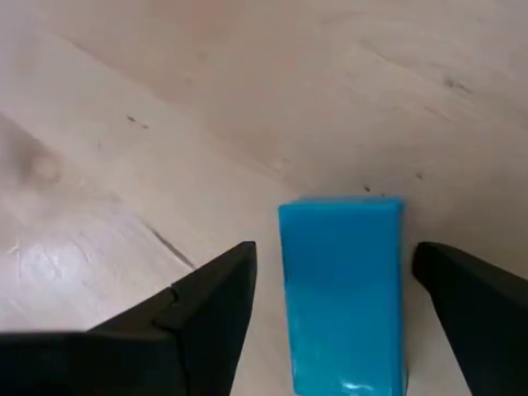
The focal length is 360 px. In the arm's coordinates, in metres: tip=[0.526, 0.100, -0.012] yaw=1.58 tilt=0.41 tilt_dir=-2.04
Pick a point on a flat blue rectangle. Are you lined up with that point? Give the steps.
Flat blue rectangle: pixel (341, 292)
Spot straight below the gripper: (347, 255)
Offset right in the image ≈ 0.003 m
Offset up in the image ≈ -0.004 m
Image right, in the arm's axes = (cos(yaw), sin(yaw)) = (cos(1.58), sin(1.58)) = (-0.009, 1.000)
Image up, in the arm's axes = (-sin(yaw), cos(yaw)) = (-1.000, -0.009)
Move = offset right * image right + offset up * image up = 0.003 * (-0.009, 1.000) + (-0.004) * (-1.000, -0.009) = (0.004, 0.003) m
New position = tip + move = (0.526, 0.100) + (0.004, 0.003) = (0.530, 0.103) m
Length of the move = sqrt(0.004^2 + 0.003^2) = 0.005 m
Lined up (within 0.02 m)? 0.005 < 0.02, so yes
